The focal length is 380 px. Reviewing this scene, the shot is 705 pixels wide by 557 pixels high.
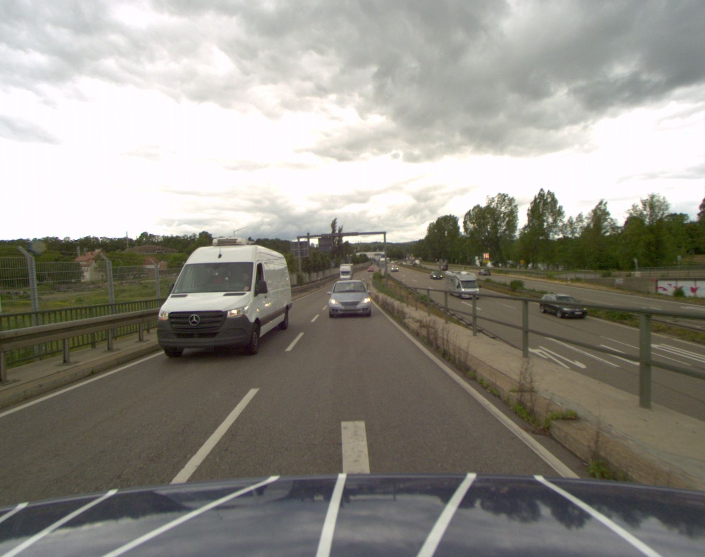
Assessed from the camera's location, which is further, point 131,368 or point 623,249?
point 623,249

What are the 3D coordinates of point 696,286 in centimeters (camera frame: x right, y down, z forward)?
(3387, 83, 3879)

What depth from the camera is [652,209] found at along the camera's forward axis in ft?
204

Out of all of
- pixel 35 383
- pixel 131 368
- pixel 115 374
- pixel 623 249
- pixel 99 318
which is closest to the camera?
pixel 35 383

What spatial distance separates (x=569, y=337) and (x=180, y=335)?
22.5m

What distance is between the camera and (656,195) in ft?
202

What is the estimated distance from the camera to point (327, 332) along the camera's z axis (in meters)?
12.5

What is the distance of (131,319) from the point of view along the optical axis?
29.8 ft

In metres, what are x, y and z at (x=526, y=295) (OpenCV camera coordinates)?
(18.76, 1.82, 42.12)

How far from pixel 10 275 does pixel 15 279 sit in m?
0.16

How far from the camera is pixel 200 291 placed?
9809 millimetres

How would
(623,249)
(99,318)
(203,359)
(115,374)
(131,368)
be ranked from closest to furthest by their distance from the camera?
(115,374), (131,368), (203,359), (99,318), (623,249)

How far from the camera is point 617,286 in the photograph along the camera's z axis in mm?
49451

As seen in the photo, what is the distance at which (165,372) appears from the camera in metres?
7.45

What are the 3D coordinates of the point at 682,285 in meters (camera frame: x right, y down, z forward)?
(33.88, 0.71, 40.32)

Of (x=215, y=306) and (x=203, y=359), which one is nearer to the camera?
(x=215, y=306)

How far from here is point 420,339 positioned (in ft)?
29.1

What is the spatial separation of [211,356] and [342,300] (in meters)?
7.31

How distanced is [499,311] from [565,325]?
681 centimetres

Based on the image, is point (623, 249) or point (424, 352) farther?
point (623, 249)

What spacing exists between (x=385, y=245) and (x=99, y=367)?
43203mm

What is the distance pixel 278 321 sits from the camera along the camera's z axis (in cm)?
1120

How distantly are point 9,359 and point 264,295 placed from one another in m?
4.49
